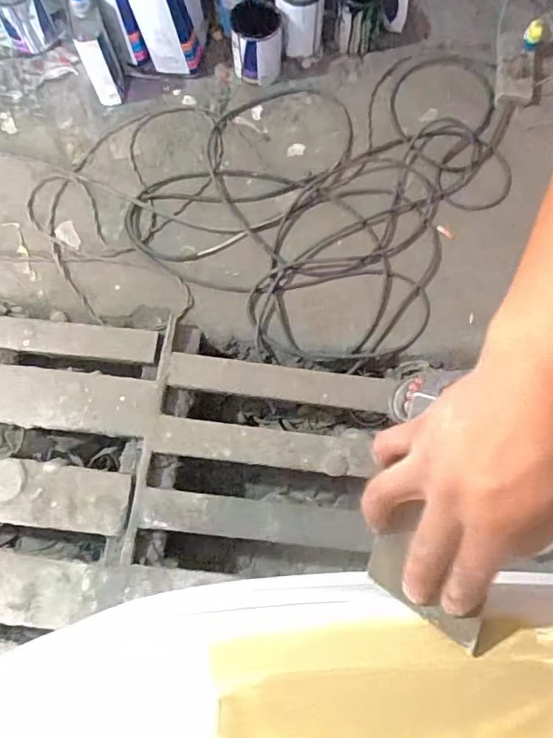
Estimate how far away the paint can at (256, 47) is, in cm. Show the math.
Edges: (256, 0), (256, 85)
True size ≈ 19.1 cm
Size in the image = 85 - 0 = 85 px
Focal length ≈ 530 px
Distance from the camera = focal length · true size / size in the image = 530 · 19.1 / 85 = 119.1 cm
